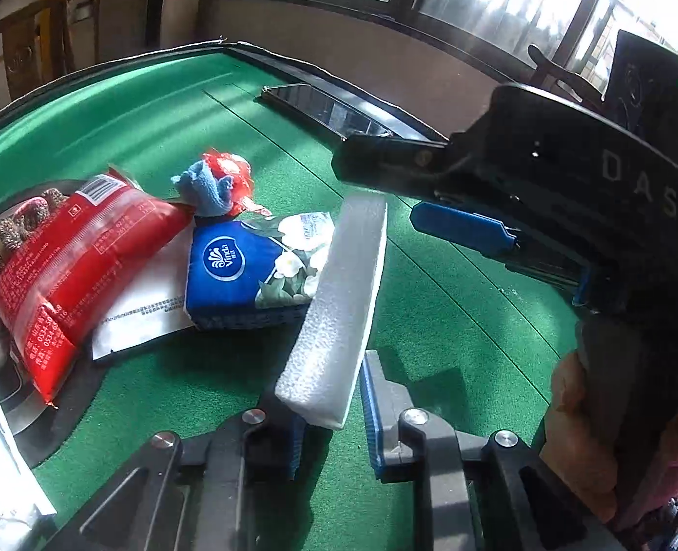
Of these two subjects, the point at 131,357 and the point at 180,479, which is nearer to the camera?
the point at 180,479

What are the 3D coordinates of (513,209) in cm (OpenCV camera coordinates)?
(4.1, -1.6, 6.2)

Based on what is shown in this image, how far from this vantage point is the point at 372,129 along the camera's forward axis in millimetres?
292

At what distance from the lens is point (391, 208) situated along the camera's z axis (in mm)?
232

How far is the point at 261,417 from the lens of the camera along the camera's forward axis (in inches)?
3.09

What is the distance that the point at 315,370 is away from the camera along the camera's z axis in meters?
0.076

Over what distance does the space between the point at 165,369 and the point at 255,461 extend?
3.14 inches

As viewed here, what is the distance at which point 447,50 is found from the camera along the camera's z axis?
69.1 cm

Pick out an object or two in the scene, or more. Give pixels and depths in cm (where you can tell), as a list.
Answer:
- round dark tray (31,421)
- white packet (148,304): 12.7 cm
- blue tissue pack (235,269): 12.8 cm
- red snack bag (76,264): 9.1 cm

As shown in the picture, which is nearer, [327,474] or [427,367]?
[327,474]

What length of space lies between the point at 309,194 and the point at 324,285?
141 millimetres

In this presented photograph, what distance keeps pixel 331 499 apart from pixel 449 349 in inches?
4.24

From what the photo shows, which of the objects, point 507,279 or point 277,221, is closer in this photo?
point 277,221

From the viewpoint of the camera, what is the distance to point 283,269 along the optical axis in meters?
0.132

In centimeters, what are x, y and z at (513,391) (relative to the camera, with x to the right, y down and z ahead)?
(11.4, 7.5, 16.1)

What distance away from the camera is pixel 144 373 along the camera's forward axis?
11.4 cm

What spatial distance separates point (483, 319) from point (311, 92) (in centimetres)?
31.6

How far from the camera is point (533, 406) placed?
15.8cm
